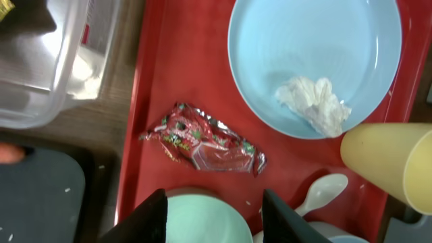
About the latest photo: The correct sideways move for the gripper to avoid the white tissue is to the left.
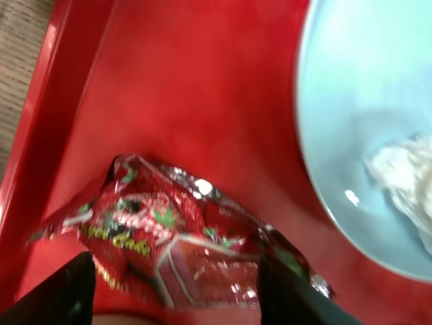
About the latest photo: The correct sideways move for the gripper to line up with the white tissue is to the right.
